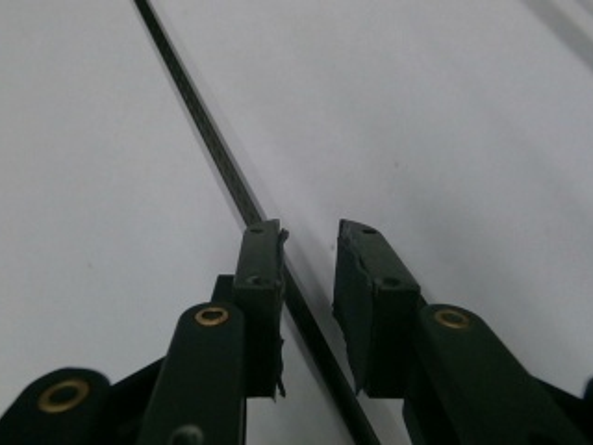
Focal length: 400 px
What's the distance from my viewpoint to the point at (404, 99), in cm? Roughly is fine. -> 14 centimetres
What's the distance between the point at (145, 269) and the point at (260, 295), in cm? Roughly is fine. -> 7 centimetres
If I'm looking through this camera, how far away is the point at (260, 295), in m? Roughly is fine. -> 0.07 metres
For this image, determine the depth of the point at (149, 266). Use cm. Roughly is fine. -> 12 centimetres
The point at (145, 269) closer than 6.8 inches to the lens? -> Yes
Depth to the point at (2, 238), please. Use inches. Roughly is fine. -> 5 inches
